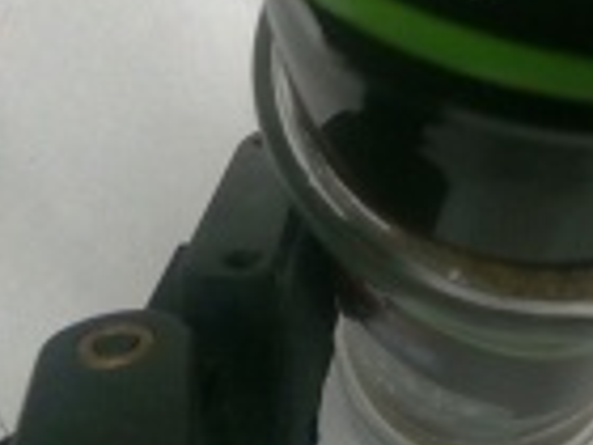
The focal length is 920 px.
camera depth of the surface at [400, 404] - 9.7 centimetres
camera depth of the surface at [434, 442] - 10.3 centimetres
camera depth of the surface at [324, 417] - 13.0 centimetres
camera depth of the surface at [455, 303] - 5.3 centimetres
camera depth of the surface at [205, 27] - 16.3 centimetres
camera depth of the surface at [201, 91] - 15.8 centimetres
